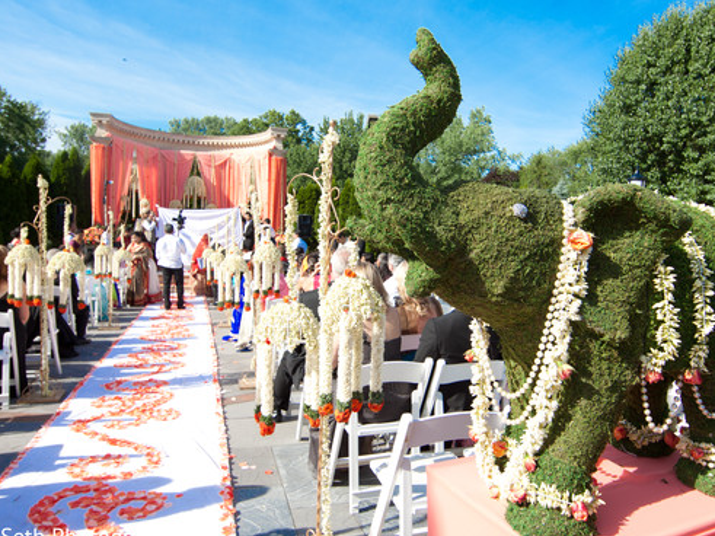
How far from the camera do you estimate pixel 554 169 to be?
145 ft

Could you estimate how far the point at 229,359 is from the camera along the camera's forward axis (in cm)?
773

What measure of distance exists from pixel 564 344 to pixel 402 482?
3.33 ft

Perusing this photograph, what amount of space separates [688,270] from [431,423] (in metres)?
1.37

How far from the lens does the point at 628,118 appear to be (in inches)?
513

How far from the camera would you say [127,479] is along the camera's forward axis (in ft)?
12.4

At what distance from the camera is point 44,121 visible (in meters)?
35.1

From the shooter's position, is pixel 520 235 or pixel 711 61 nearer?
pixel 520 235

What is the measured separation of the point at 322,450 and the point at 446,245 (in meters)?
1.15

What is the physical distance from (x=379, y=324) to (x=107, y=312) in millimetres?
9916

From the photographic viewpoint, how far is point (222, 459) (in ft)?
13.6

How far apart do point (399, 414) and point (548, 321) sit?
2.01m

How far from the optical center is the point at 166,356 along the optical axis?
25.2ft

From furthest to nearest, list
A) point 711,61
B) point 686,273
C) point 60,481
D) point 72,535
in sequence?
point 711,61 → point 60,481 → point 72,535 → point 686,273

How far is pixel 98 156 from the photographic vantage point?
19.2m

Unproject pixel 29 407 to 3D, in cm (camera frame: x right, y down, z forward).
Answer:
(-329, 140, 550)

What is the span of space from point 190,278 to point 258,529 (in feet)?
43.2

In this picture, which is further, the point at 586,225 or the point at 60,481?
the point at 60,481

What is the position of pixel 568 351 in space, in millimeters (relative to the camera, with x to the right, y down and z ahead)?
(869, 344, 2117)

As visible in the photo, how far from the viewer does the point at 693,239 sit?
7.63 feet

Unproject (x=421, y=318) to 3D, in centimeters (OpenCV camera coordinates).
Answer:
(60, 47, 489)

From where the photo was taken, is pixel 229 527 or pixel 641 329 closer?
pixel 641 329

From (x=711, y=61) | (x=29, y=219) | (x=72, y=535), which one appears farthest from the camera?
(x=29, y=219)
